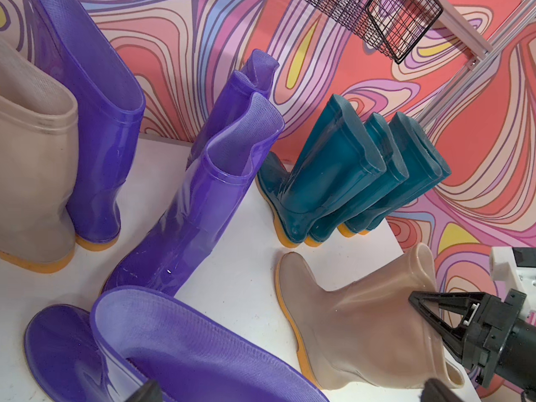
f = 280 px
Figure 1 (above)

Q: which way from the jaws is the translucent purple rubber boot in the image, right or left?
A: left
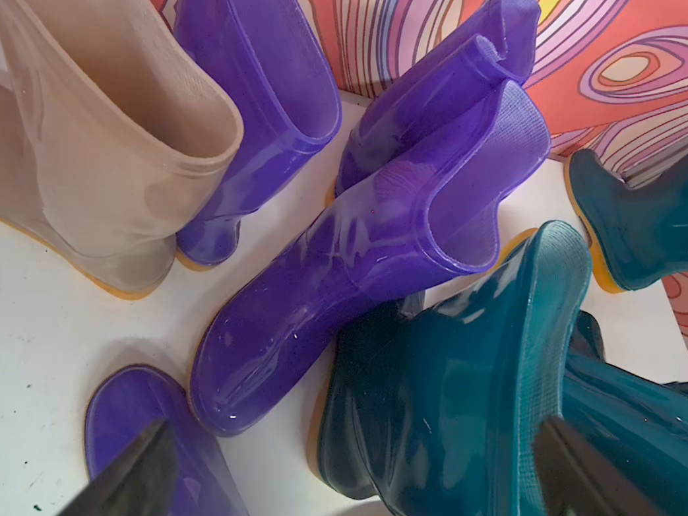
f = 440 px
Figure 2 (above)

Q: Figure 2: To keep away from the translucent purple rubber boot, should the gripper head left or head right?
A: left
